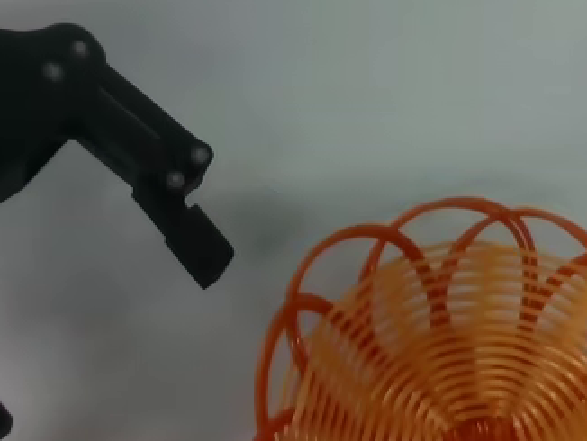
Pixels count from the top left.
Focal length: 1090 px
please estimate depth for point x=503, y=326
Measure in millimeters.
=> 300 millimeters.
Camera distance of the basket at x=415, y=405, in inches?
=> 11.6 inches.
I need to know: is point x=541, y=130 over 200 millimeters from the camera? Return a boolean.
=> True
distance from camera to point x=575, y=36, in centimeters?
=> 38.7 centimeters.
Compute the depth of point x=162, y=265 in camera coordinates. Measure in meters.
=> 0.351 meters.
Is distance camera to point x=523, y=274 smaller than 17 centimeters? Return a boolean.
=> False
